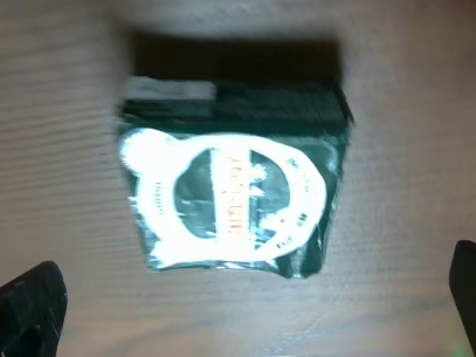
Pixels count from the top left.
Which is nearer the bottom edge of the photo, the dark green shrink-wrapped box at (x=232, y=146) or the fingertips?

the fingertips

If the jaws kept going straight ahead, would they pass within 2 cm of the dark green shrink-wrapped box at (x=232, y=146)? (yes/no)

no

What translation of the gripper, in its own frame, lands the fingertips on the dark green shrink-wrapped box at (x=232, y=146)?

left: 0.3 cm, up: 3.0 cm, forward: 1.7 cm

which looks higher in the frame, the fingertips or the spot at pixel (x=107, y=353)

the fingertips

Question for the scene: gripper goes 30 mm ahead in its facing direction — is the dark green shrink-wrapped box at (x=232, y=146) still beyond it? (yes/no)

no

